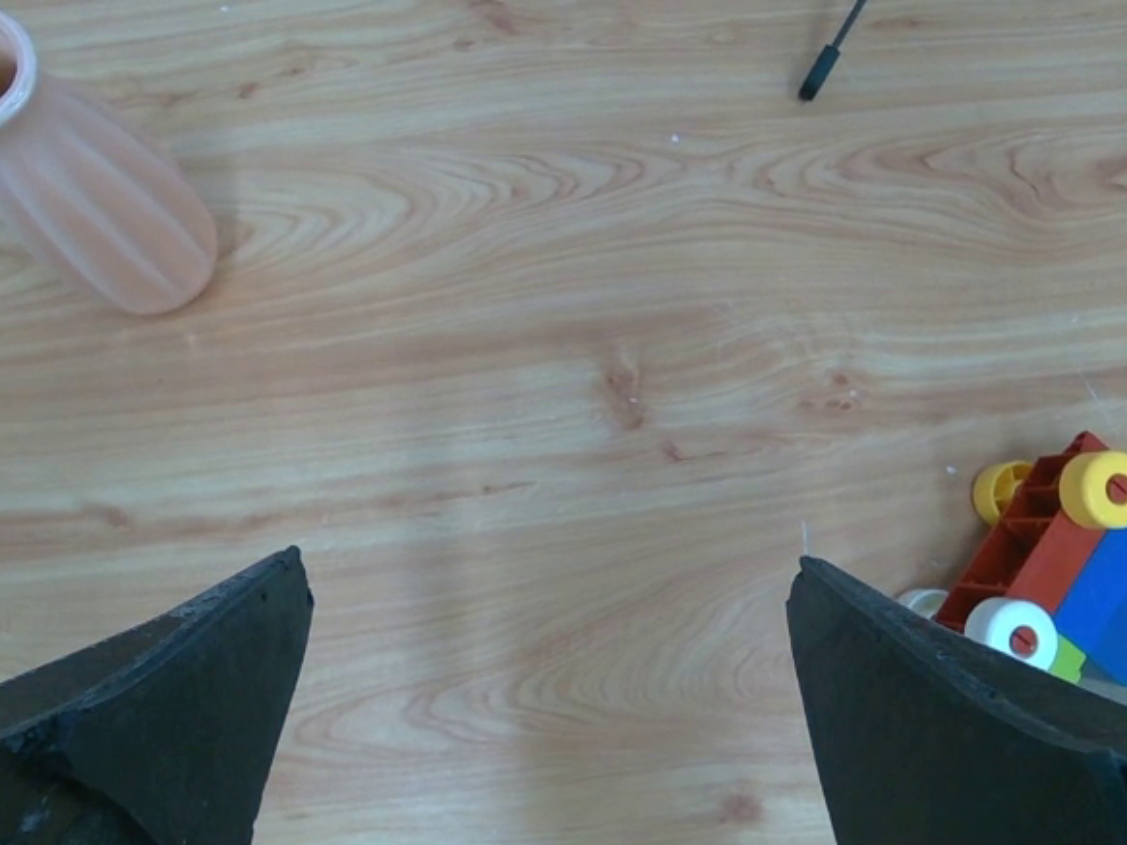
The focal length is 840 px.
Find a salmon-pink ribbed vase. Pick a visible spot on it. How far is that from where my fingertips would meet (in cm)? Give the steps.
Where the fingertips would meet: at (548, 570), depth ≈ 14.9 cm
Salmon-pink ribbed vase: at (99, 203), depth ≈ 26.3 cm
Ahead = object depth − fingertip depth = 26.3 − 14.9 = 11.4 cm
Right of the fingertips ≈ -14.4 cm
Down from the fingertips ≈ -10.3 cm
Straight-line distance = √(ahead² + right² + down²) = √(11.4² + (-14.4)² + (-10.3)²) = 21.1 cm
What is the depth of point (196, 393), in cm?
33.9
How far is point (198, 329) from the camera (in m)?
0.343
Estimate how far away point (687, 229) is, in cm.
35.8
